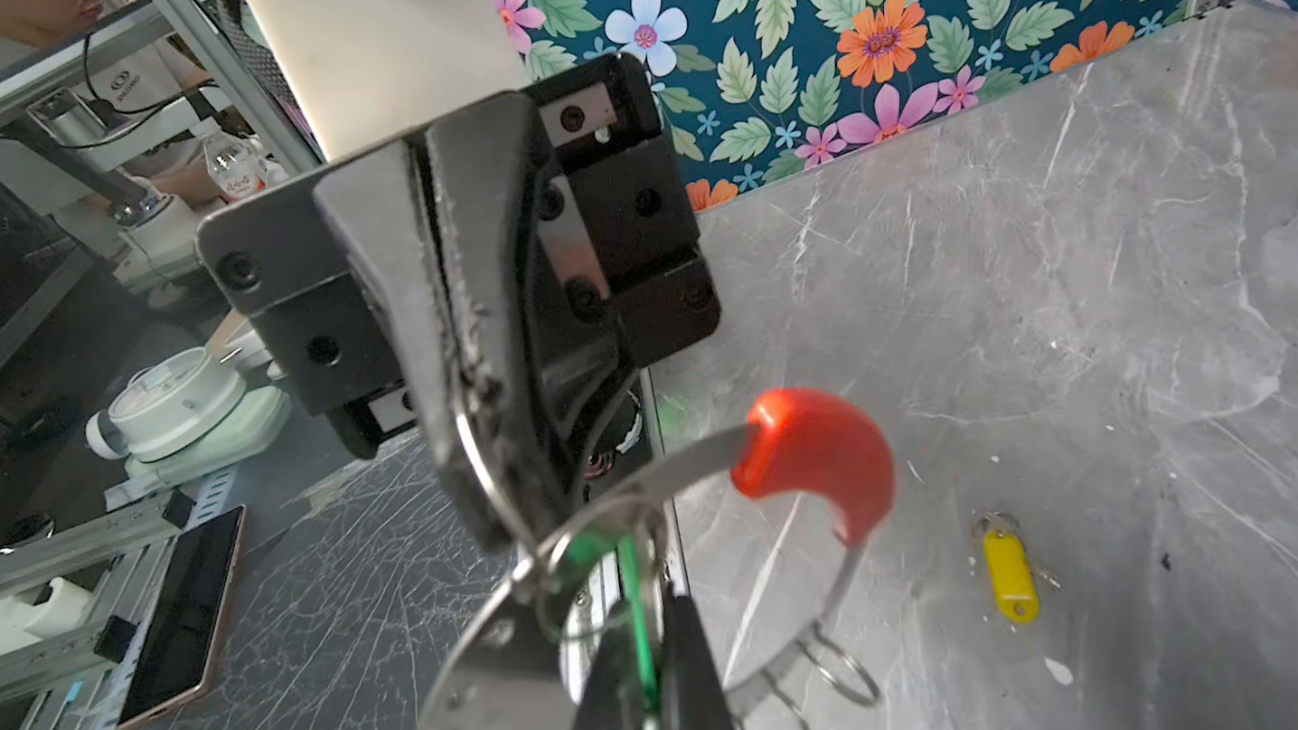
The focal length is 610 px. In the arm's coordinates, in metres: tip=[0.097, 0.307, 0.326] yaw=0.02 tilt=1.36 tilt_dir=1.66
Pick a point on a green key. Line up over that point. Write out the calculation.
Green key: at (635, 604)
Spot straight below the gripper: (641, 627)
Error right in the picture ≈ 0.004 m
Error up in the picture ≈ -0.003 m
Picture right, in the arm's axes = (cos(yaw), sin(yaw)) = (cos(0.02), sin(0.02)) = (1.000, 0.020)
Picture up, in the arm's axes = (-sin(yaw), cos(yaw)) = (-0.020, 1.000)
Move = error right · picture right + error up · picture up = 0.004 · (1.000, 0.020) + (-0.003) · (-0.020, 1.000) = (0.004, -0.003) m
Target = tip + move = (0.097, 0.307) + (0.004, -0.003) = (0.101, 0.304) m
Distance to move = √(0.004² + (-0.003)²) = 0.005 m
Lined up before moving (within 0.02 m)? 0.005 < 0.02, so yes
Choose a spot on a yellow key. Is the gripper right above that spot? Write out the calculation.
Yellow key: at (1011, 573)
Spot straight below the gripper: (641, 627)
Error right in the picture ≈ 0.126 m
Error up in the picture ≈ 0.131 m
Picture right, in the arm's axes = (cos(yaw), sin(yaw)) = (cos(0.02), sin(0.02)) = (1.000, 0.020)
Picture up, in the arm's axes = (-sin(yaw), cos(yaw)) = (-0.020, 1.000)
Move = error right · picture right + error up · picture up = 0.126 · (1.000, 0.020) + 0.131 · (-0.020, 1.000) = (0.123, 0.134) m
Target = tip + move = (0.097, 0.307) + (0.123, 0.134) = (0.220, 0.441) m
Distance to move = √(0.123² + 0.134²) = 0.182 m
Lined up (within 0.02 m)? 0.182 ≥ 0.02, so no
